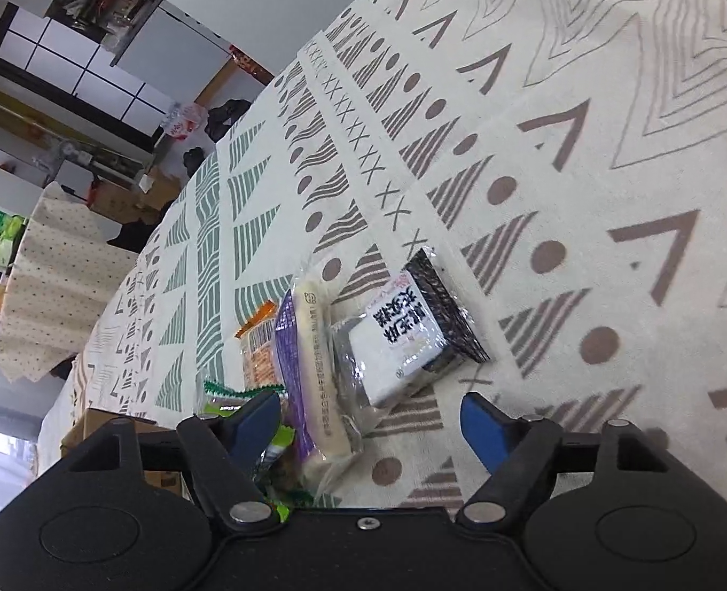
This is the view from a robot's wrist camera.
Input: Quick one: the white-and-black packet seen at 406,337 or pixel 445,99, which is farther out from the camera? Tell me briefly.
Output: Looks like pixel 445,99.
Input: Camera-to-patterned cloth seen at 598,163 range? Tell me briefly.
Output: Approximately 15.9cm.
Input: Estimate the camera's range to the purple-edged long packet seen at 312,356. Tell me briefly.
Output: Roughly 21.0cm.
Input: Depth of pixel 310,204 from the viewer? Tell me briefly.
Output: The camera is 30.9cm from pixel 310,204.
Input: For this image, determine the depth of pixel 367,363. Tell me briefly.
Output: Roughly 19.8cm from the viewpoint.
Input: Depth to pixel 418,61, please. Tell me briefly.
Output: I'd say 27.4cm.
